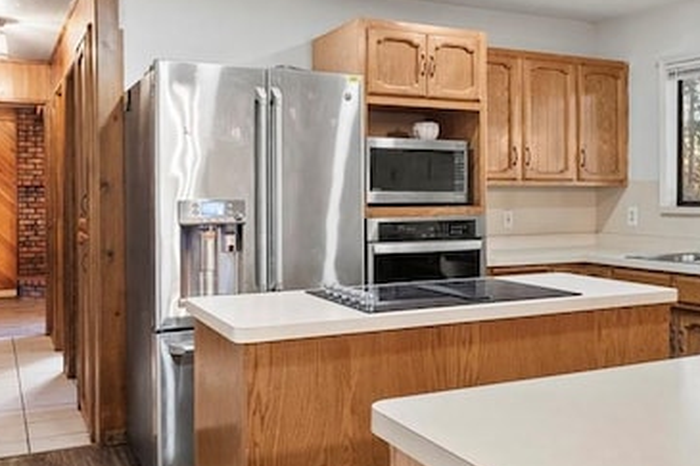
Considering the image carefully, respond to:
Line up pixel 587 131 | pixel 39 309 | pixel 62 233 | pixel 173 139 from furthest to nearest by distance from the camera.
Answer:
pixel 39 309 > pixel 62 233 > pixel 587 131 > pixel 173 139

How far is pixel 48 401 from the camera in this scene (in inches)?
194

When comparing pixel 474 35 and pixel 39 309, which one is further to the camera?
pixel 39 309

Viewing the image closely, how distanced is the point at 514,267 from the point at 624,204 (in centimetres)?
122

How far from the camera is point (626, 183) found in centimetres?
486

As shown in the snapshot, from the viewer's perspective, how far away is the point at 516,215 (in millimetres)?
4862

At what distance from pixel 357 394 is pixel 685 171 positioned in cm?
321

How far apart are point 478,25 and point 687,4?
1227 mm

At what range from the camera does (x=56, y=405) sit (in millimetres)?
4841

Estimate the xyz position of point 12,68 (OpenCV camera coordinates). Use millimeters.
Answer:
(-2805, -1390, 6896)

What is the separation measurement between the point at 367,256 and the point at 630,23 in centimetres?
248

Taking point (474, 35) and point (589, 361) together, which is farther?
point (474, 35)

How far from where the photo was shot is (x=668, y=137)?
4.59 m

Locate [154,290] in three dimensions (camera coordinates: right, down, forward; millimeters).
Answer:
(-789, 231, 3341)

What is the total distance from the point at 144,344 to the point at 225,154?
2.92ft

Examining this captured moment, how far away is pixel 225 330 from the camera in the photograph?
2118mm

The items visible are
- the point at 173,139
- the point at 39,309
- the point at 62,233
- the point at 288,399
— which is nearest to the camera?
the point at 288,399

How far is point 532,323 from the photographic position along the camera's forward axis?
7.81ft

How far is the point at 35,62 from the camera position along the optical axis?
694 cm

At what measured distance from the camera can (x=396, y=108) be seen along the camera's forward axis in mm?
4094

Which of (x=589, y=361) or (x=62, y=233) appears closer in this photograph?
(x=589, y=361)

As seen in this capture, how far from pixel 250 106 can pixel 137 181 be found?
2.19 feet

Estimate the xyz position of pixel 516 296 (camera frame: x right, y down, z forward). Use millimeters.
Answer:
(526, 199, 2453)
